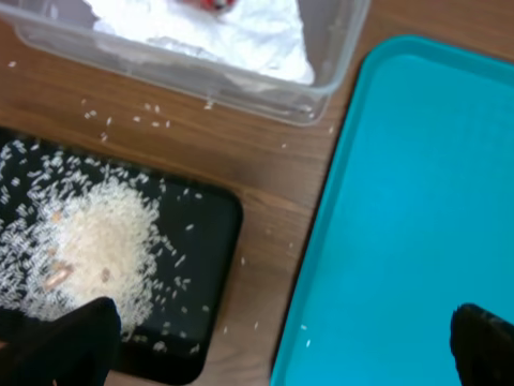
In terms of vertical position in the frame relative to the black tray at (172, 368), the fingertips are further up.
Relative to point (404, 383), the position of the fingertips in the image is higher.
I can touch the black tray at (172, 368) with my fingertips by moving 0.112 metres to the left, 0.229 metres down and 0.157 metres forward.
